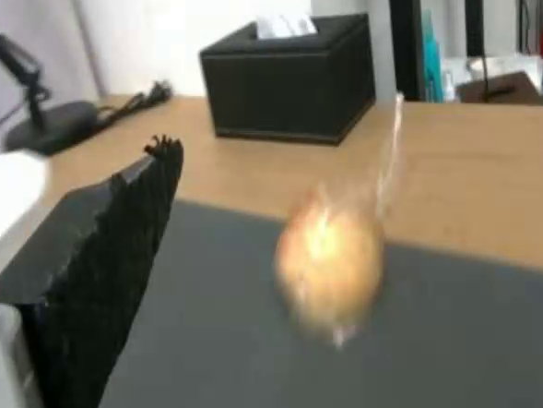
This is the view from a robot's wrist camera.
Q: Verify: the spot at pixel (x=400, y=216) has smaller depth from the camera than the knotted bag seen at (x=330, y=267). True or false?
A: False.
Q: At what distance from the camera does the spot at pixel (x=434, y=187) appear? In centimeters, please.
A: 41.6 cm.
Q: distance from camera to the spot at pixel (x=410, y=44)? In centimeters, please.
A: 69.5 cm.
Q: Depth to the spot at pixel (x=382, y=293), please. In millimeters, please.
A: 334 mm.
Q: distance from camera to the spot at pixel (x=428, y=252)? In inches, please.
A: 13.8 in.
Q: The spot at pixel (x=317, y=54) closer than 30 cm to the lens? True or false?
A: False.
